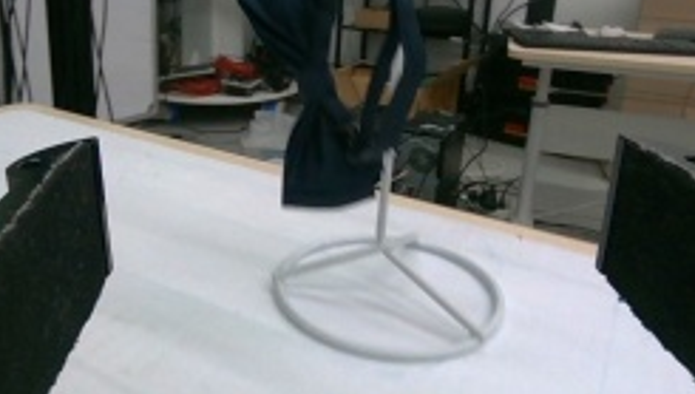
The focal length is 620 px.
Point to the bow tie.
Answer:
(321,154)

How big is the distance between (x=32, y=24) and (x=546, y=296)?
186.3cm

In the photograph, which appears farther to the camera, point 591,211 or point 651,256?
point 591,211

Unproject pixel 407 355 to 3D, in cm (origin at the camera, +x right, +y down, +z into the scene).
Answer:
(2.9, 8.0, 32.3)

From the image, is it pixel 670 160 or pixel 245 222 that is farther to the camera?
pixel 245 222

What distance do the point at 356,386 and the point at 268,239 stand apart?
16.2 centimetres

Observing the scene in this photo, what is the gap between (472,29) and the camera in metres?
2.898

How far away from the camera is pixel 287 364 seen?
1.030ft

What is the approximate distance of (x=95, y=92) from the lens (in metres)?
1.533

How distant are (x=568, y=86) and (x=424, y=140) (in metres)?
0.835

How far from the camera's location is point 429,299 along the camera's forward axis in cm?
38.2

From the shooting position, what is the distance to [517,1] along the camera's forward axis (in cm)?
300.4

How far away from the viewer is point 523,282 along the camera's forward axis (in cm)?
41.2

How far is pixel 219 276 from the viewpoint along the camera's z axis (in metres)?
0.385

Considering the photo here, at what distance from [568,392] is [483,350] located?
4.5cm

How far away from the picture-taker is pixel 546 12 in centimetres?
176.5

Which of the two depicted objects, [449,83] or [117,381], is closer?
[117,381]

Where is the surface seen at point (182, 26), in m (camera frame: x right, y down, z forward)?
(-0.892, -0.923, 3.211)
